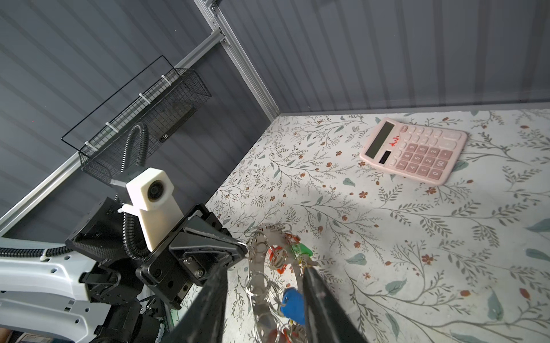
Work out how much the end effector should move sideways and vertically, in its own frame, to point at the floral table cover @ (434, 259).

right 9.6in; down 5.8in

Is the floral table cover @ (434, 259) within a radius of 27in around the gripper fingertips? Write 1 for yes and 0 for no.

1

